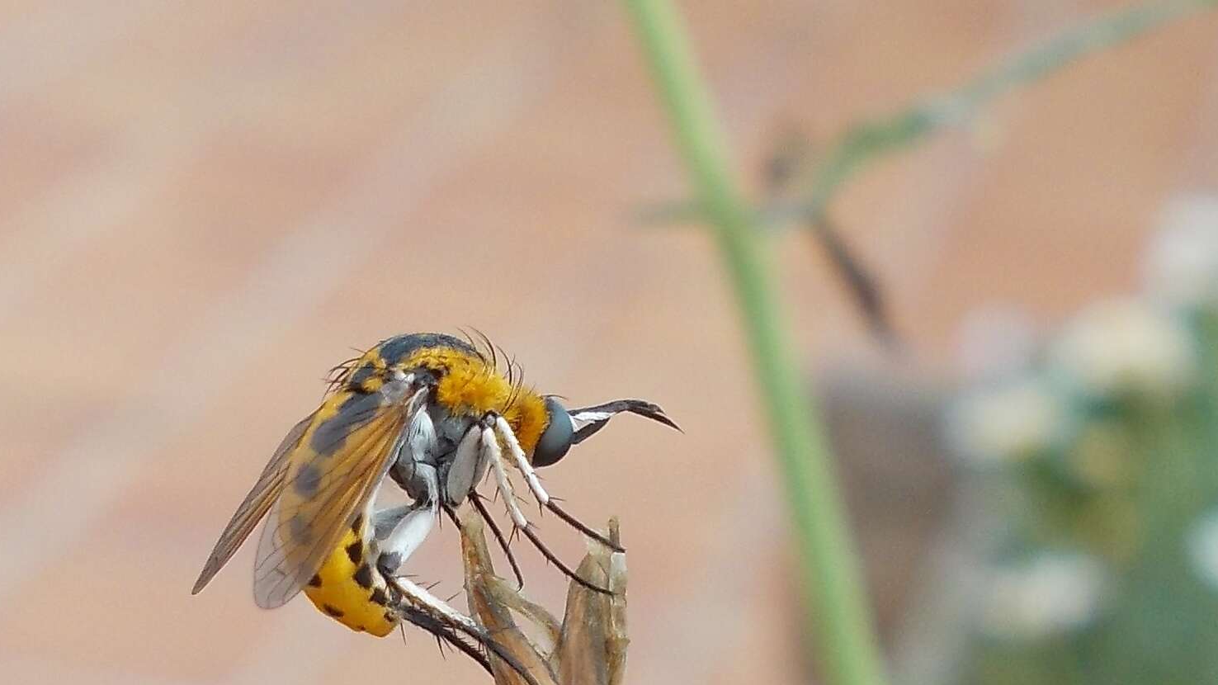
Seen from the camera, the bee fly lies at a depth of 9 cm.
The spot at pixel (x=316, y=474) lies at roughly 9 cm from the camera.
The range from the camera to the spot at pixel (x=474, y=442) is 9 cm.
